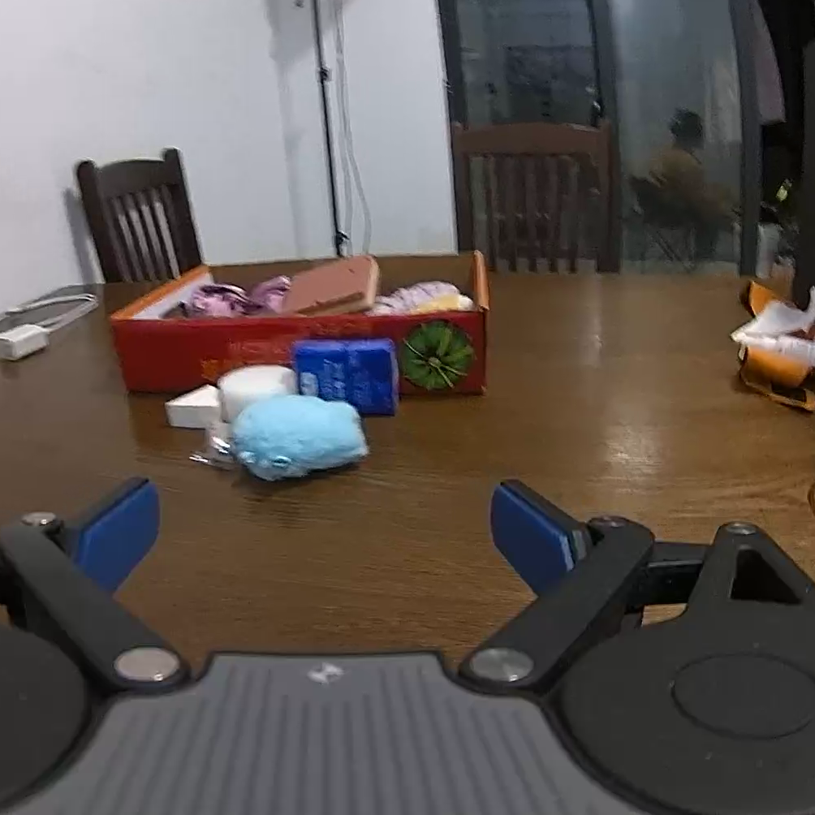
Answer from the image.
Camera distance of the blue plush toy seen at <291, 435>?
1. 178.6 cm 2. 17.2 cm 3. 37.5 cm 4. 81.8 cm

3. 37.5 cm

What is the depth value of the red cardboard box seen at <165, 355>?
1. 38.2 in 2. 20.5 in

2. 20.5 in

